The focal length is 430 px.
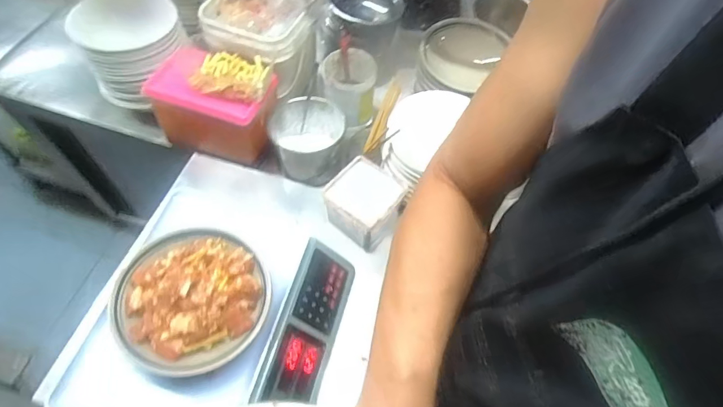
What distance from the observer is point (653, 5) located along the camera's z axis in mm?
204

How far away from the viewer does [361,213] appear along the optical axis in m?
0.716

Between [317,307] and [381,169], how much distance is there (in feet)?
0.899

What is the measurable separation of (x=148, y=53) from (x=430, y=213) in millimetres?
688

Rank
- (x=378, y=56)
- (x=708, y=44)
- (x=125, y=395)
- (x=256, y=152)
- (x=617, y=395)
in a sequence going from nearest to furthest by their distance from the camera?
(x=708, y=44) < (x=617, y=395) < (x=125, y=395) < (x=256, y=152) < (x=378, y=56)

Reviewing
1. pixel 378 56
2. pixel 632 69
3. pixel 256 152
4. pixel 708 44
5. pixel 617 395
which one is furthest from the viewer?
pixel 378 56

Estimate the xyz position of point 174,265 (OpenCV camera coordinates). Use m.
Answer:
(-0.246, 0.082, 0.564)

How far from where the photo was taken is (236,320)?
540 millimetres

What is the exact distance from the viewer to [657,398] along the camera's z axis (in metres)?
0.229

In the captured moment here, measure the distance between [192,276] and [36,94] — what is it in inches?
26.63

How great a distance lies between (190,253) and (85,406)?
0.208 m

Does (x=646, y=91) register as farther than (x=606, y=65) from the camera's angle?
No

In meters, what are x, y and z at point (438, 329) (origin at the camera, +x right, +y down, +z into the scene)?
(0.062, 0.102, 0.346)

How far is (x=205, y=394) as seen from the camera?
1.759 feet

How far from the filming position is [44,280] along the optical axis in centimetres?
136.8

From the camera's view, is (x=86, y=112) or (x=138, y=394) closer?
(x=138, y=394)

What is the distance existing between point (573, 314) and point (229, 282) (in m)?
0.421

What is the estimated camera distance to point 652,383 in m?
0.231

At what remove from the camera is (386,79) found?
1.066m

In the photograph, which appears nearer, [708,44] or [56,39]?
[708,44]

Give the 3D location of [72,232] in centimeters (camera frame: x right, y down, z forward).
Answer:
(-96.4, 9.7, 142.8)

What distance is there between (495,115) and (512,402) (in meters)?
0.222

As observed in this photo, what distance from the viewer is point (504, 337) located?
1.109ft
